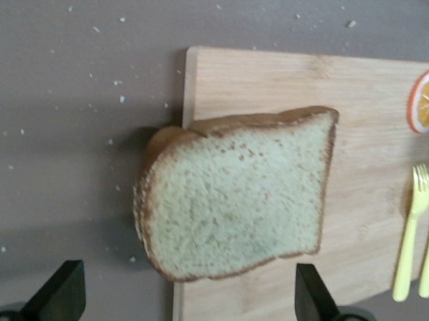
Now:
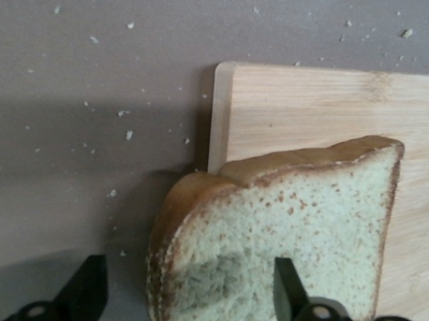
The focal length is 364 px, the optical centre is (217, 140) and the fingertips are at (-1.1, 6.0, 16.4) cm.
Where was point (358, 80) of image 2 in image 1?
[302, 61]
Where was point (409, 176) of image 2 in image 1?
[353, 141]
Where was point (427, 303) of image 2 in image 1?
[376, 252]
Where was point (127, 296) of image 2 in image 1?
[121, 221]
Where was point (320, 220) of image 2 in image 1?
[267, 167]
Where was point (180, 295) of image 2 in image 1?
[157, 212]
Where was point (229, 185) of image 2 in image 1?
[191, 134]
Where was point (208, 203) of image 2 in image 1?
[176, 146]
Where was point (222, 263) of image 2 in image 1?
[188, 192]
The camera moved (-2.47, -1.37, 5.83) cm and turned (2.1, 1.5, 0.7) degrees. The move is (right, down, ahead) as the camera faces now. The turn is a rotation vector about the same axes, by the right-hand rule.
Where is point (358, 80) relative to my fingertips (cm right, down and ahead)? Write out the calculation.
Same point in image 1: (302, 61)
Lens distortion: small
Corrected for the turn = (302, 61) rotated by (-2.1, -1.5, -0.7) degrees = (291, 74)
Parallax in x = 291 − 358 = -67 px
Pixels from centre = 291 − 217 = 74 px
Depth = (focal length × move right − pixels from centre × move ahead) / parallax = (364 × (-2.47) − 74 × 5.83) / (-67) = (-899.08 − 431.42) / (-67) = -1330.5 / (-67) = 19.9 cm
Right of the camera = (x − centre x) × depth / focal length = (358 − 217) × 19.9 / 364 = 7.7 cm
Down from the camera = (y − centre y) × depth / focal length = (80 − 140) × 19.9 / 364 = -3.3 cm
From the fingertips = (right, down, depth) − fingertips = (7.7, -3.3, 19.9) − (-1.1, 6.0, 16.4) = (8.8, -9.3, 3.5) cm
Would closing now pinch that exact spot? no
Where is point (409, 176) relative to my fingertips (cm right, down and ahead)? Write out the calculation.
Same point in image 1: (353, 141)
Lens distortion: small
Corrected for the turn = (353, 141) rotated by (-2.1, -1.5, -0.7) degrees = (342, 153)
Parallax in x = 342 − 409 = -67 px
Pixels from centre = 342 − 217 = 125 px
Depth = (focal length × move right − pixels from centre × move ahead) / parallax = (364 × (-2.47) − 125 × 5.83) / (-67) = (-899.08 − 728.75) / (-67) = -1627.83 / (-67) = 24.3 cm
Right of the camera ≈ 13.0 cm
Down from the camera ≈ 2.4 cm
From the fingertips = (right, down, depth) − fingertips = (13.0, 2.4, 24.3) − (-1.1, 6.0, 16.4) = (14.1, -3.6, 7.9) cm
Would closing now pinch that exact spot? no
